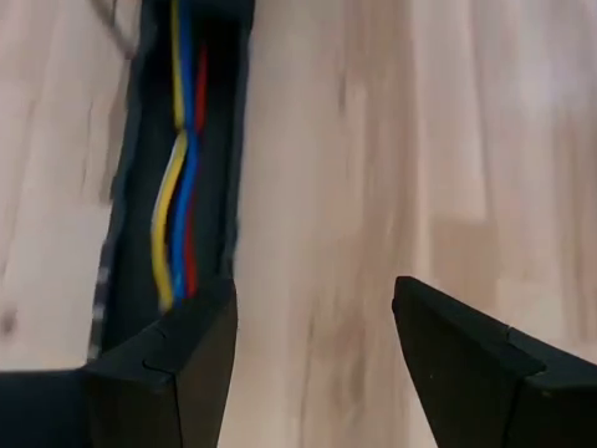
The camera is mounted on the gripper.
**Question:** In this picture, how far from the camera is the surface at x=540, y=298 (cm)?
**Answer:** 27.1 cm

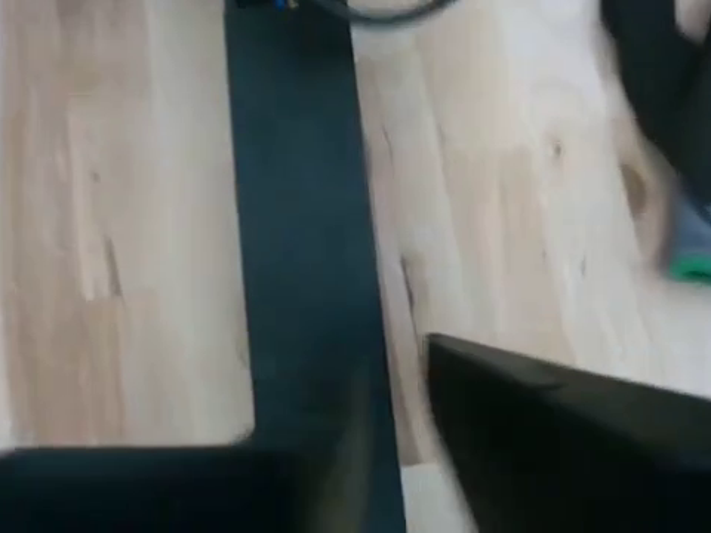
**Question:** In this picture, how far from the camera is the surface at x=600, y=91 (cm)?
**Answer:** 24.4 cm

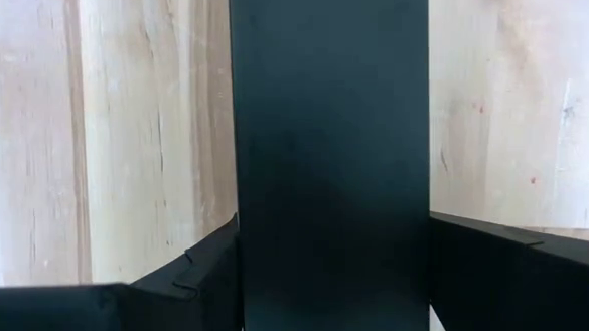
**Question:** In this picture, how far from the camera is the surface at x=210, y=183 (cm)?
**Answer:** 14.6 cm

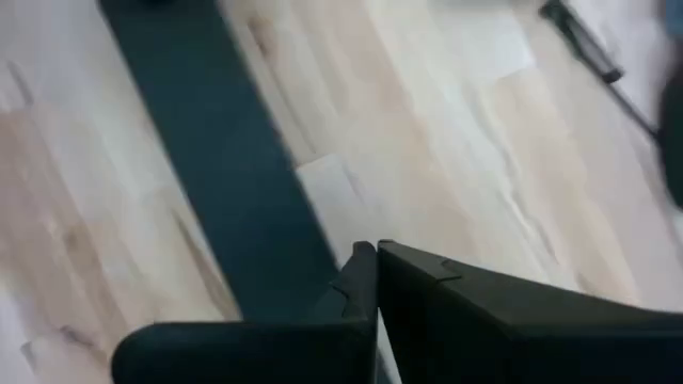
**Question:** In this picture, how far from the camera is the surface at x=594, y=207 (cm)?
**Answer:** 22.6 cm

